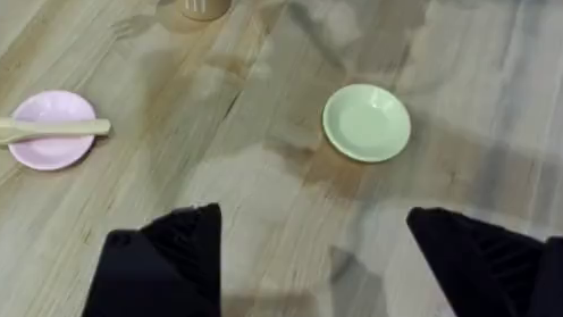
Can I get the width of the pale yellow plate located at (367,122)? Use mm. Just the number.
81

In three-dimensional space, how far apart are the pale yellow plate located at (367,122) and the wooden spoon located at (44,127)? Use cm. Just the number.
29

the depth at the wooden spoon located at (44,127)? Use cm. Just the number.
37

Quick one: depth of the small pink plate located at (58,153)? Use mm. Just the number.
367

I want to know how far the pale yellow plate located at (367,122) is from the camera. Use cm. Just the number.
38

